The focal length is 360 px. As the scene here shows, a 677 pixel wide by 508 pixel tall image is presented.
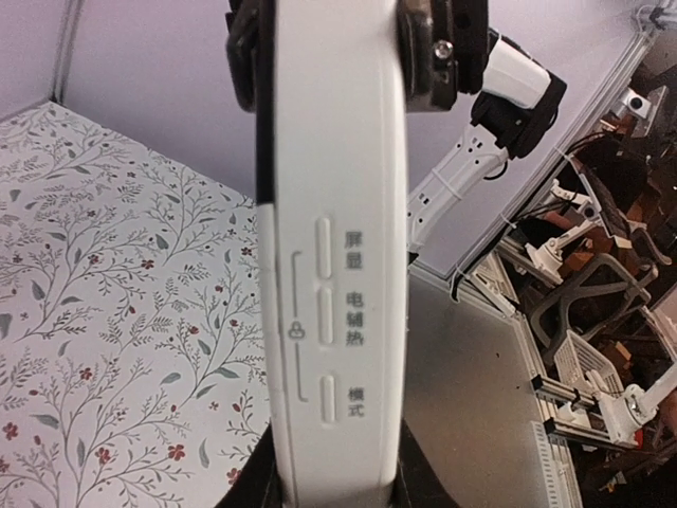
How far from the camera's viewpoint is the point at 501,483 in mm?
431

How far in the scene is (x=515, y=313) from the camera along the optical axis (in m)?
0.868

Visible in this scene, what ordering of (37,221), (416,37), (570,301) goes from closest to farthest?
(416,37), (37,221), (570,301)

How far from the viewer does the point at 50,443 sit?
224 mm

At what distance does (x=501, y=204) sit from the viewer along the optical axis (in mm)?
694

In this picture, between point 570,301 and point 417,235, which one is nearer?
point 417,235

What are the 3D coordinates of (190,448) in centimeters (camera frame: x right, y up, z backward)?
(-14.3, -19.8, -30.1)

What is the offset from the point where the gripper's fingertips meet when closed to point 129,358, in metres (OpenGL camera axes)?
(-0.223, -0.066, -0.243)

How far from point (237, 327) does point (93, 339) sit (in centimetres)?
18.2

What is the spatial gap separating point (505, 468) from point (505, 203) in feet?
1.663

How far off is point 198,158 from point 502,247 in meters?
0.966

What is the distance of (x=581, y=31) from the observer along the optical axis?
0.469 m

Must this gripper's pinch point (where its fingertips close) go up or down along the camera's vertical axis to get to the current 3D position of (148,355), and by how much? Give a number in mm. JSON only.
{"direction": "down", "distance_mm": 65}

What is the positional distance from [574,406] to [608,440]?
135 millimetres

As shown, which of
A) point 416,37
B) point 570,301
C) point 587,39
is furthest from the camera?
point 570,301

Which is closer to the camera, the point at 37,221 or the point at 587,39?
the point at 37,221

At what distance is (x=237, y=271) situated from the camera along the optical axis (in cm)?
51.5

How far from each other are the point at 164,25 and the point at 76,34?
0.242 metres

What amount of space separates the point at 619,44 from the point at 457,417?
0.739 meters

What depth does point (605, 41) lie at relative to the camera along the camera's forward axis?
466mm

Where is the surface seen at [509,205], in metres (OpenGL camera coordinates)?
(0.360, 0.088, -0.686)

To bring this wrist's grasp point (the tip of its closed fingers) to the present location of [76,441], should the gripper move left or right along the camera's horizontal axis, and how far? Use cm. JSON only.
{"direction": "left", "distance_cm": 24.0}

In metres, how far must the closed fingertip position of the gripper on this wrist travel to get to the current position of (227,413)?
0.309

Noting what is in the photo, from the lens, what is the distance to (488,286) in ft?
2.801

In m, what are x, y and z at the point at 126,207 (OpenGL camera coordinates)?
(-0.320, 0.062, -0.487)

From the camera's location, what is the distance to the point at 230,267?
1.687 feet

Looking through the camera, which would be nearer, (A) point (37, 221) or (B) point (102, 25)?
(A) point (37, 221)
